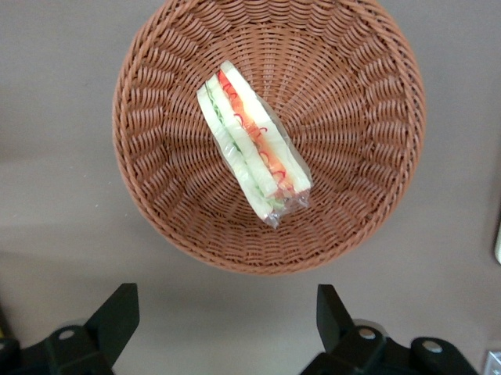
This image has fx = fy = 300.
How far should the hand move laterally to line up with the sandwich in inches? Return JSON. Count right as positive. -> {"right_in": 0.6}
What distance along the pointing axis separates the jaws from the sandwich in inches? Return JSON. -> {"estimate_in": 3.6}
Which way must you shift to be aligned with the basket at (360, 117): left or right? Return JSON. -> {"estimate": "right"}
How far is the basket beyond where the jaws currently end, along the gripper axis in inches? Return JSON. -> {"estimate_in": 6.8}
